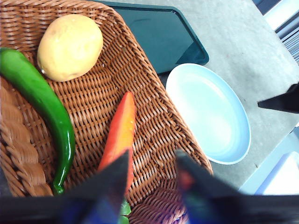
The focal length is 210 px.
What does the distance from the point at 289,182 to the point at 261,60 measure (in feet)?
1.258

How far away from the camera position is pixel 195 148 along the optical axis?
27.2 cm

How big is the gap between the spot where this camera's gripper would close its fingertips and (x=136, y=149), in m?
0.160

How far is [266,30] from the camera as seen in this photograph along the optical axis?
2.738ft

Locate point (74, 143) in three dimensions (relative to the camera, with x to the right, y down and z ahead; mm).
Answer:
(-84, 34, 229)

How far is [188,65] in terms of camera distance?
409 millimetres

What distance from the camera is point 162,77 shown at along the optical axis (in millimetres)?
393

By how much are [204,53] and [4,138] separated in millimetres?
435

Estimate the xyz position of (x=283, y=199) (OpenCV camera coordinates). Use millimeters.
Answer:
(34, 23, 56)

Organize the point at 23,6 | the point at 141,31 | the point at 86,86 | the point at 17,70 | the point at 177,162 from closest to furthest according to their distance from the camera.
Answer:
1. the point at 177,162
2. the point at 17,70
3. the point at 23,6
4. the point at 86,86
5. the point at 141,31

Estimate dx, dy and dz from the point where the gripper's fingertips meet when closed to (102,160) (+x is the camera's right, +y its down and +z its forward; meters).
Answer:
(-0.054, 0.026, 0.099)

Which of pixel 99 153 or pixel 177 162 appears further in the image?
pixel 99 153

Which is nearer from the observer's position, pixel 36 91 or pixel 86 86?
pixel 36 91

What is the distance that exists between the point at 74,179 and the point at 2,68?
5.38 inches

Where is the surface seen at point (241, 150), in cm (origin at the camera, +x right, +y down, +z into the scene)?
(16.0, 7.0, 38.6)

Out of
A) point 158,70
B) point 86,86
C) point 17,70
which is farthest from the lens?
point 158,70

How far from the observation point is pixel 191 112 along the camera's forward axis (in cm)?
39.2

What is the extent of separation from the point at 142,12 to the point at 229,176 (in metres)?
0.366

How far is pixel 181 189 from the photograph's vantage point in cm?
8.3

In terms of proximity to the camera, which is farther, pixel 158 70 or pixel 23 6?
pixel 158 70

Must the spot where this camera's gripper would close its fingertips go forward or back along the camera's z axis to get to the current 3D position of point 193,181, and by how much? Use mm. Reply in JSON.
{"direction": "back", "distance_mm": 52}

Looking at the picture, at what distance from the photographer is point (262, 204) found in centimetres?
5.4

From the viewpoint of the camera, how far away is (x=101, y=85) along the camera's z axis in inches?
11.99

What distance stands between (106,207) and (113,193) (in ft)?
0.094

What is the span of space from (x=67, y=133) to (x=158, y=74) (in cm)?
20.9

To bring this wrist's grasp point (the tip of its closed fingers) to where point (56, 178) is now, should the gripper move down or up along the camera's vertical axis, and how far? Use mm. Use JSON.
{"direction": "down", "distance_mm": 39}

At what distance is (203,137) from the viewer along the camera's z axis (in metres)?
0.378
